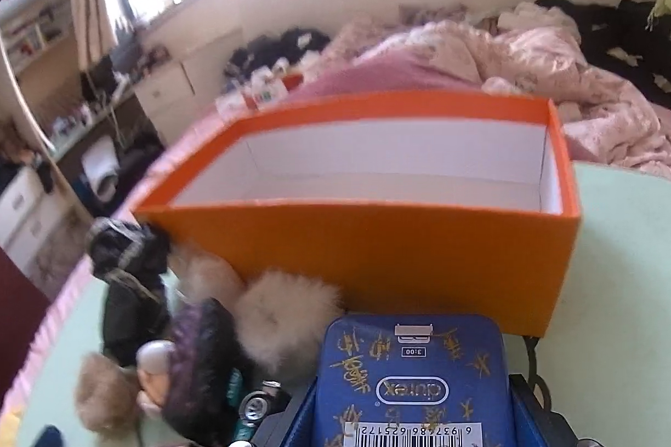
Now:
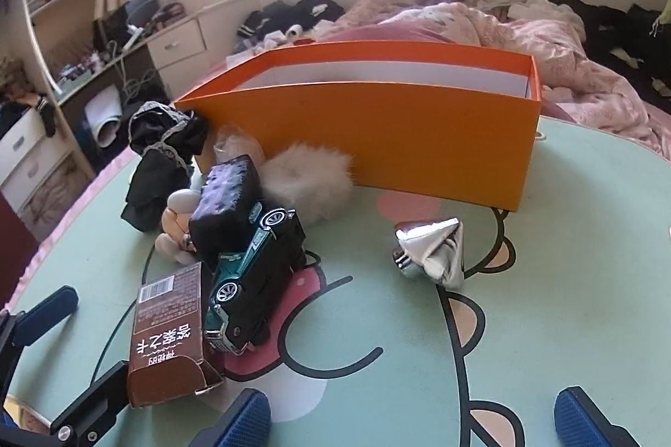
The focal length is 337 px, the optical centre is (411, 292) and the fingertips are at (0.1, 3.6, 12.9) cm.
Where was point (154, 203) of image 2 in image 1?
[127, 342]
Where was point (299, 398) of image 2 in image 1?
out of view
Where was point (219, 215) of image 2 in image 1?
[190, 411]
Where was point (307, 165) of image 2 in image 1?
[286, 308]
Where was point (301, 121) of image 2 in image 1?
[271, 239]
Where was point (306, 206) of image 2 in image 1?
[292, 368]
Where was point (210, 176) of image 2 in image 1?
[175, 332]
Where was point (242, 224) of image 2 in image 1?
[219, 414]
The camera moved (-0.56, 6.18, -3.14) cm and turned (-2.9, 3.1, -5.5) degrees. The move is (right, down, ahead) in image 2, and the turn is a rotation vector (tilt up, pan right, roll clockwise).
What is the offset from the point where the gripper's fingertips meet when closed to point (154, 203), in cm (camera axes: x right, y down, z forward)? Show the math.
Same point in image 1: (127, 342)
Lens distortion: too large to triangulate
Depth ≈ 16.2 cm
Right of the camera ≈ -16.2 cm
Down from the camera ≈ -5.6 cm
Offset = (right, down, depth) − fingertips = (-16.2, -5.6, 16.2) − (0.1, 3.6, 12.9) = (-16.3, -9.2, 3.3) cm
Is that point where the fingertips would close? no
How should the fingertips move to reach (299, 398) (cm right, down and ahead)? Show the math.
Same point in image 1: out of view, so can't triangulate
Depth ≈ 11.5 cm
Right of the camera ≈ -4.1 cm
Down from the camera ≈ 3.9 cm
Offset = (right, down, depth) − fingertips = (-4.1, 3.9, 11.5) − (0.1, 3.6, 12.9) = (-4.2, 0.3, -1.4) cm
Is that point where the fingertips would close? maybe
